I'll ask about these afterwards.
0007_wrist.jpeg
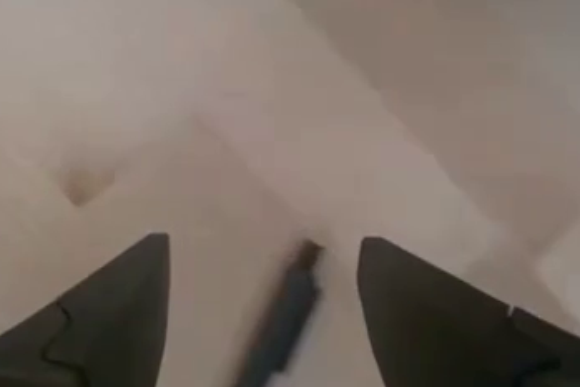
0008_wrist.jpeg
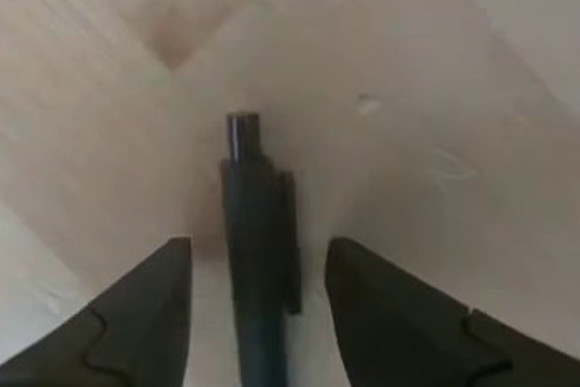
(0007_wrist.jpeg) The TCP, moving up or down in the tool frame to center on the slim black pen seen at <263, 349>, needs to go 6.1 centimetres down.
